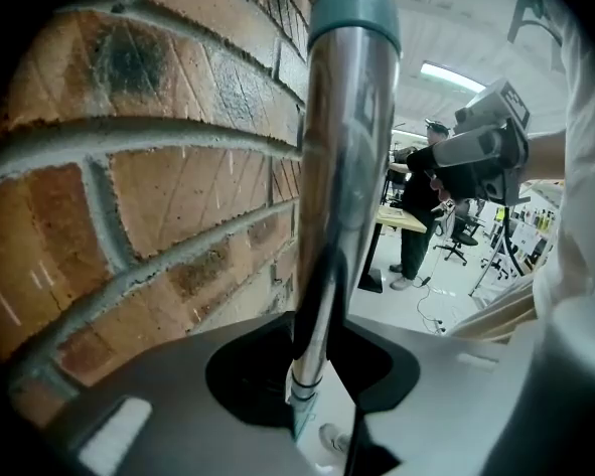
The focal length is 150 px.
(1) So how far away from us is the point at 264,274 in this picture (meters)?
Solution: around 0.168 meters
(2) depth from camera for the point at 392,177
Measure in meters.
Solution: around 2.685 meters
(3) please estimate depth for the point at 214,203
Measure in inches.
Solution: around 3.5 inches
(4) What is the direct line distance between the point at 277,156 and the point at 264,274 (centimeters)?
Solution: around 12.6 centimeters
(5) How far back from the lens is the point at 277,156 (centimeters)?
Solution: around 14.1 centimeters
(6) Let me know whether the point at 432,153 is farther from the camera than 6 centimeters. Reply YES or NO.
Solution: YES
